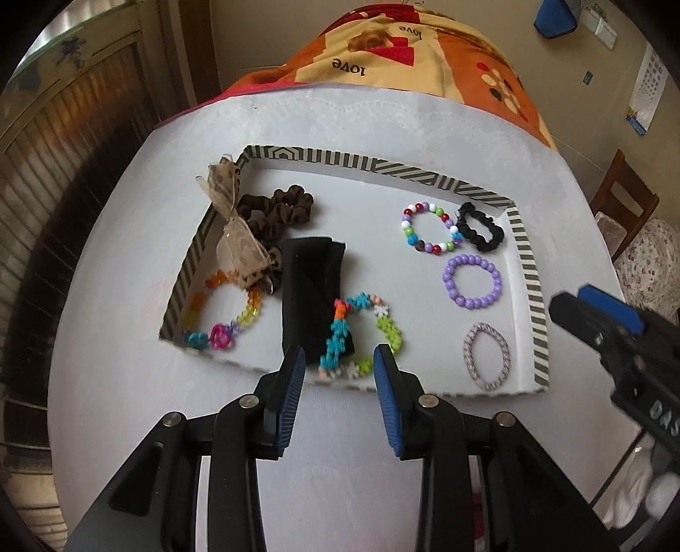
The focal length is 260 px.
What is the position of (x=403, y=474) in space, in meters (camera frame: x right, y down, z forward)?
(0.051, 0.152, 0.163)

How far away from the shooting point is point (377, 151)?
0.284 metres

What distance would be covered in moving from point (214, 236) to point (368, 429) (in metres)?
0.217

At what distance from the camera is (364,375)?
0.194 meters

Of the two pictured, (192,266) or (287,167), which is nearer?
(192,266)

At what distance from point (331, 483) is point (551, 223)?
446 millimetres

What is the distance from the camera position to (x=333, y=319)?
0.605 ft

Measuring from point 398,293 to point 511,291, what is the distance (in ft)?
0.455

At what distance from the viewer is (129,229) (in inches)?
9.20

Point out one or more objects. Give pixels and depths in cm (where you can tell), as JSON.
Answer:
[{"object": "wooden chair", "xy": [639, 189]}, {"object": "brown scrunchie", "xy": [276, 208], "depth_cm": 23.5}, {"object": "black scrunchie", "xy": [489, 238], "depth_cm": 27.0}, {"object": "teal flower-bead bracelet", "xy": [335, 344]}, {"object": "sheer ribbon bow", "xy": [234, 229], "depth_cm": 20.1}, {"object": "purple bead bracelet", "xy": [450, 292]}]

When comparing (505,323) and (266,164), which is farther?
(266,164)

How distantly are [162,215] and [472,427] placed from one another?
0.330 meters

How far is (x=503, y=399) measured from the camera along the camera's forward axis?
0.636 feet

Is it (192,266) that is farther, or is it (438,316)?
(438,316)

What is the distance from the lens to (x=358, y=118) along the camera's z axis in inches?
11.35

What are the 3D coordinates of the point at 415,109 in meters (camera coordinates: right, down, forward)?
(0.105, -0.241, 0.290)

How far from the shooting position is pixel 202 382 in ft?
0.596

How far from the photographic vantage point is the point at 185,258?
187mm
